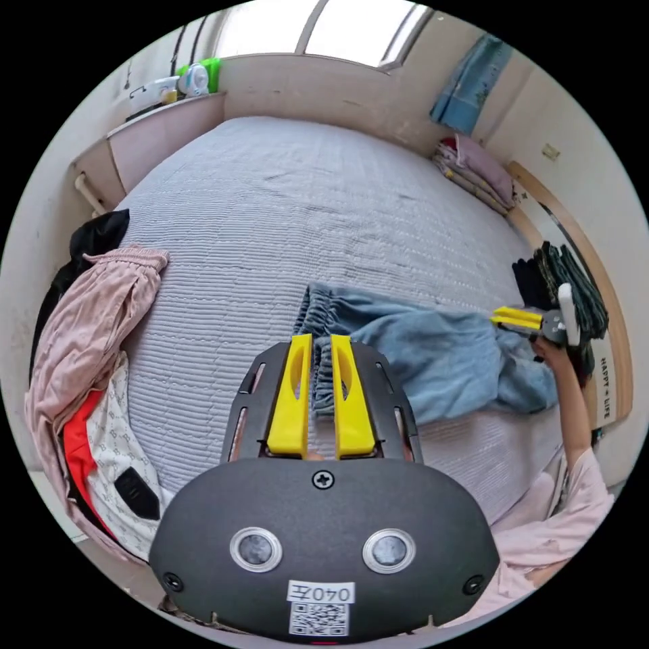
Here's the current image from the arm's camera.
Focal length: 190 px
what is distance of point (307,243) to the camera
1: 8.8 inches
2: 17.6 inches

2

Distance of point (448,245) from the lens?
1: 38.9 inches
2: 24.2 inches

2

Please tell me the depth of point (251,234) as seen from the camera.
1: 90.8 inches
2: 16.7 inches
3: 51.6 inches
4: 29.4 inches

2

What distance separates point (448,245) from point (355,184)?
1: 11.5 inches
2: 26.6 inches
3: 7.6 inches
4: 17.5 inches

4

